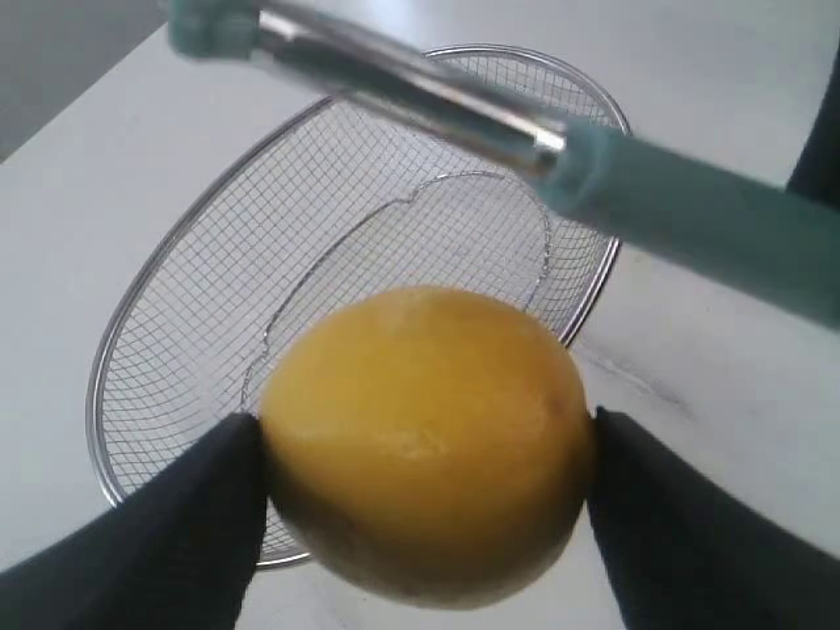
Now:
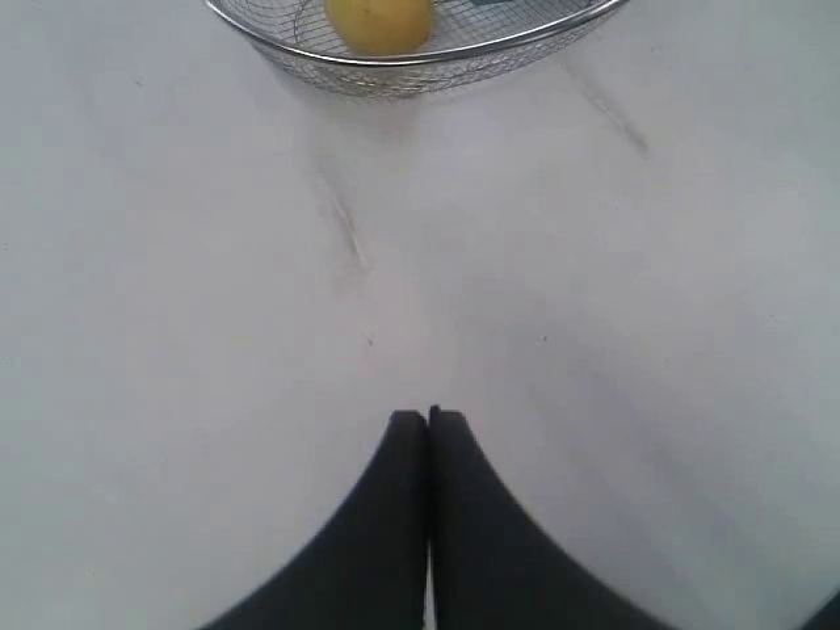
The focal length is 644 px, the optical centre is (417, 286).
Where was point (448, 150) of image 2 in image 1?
hidden
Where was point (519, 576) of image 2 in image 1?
on the gripper
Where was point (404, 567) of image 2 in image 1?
on the gripper
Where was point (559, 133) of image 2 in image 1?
hidden
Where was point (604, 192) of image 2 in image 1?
hidden
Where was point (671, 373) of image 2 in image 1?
out of view
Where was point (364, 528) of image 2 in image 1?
on the gripper
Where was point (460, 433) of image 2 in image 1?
on the gripper
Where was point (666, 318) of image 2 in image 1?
out of view
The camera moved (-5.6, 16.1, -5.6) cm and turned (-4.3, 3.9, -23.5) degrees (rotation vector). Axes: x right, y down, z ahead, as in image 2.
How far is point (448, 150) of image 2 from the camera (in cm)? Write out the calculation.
Same point in image 1: hidden, so can't triangulate
Estimated depth ≈ 37.0 cm
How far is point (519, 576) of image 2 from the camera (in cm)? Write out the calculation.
Same point in image 1: it moves with the camera, so can't triangulate
Estimated depth ≈ 6.8 cm
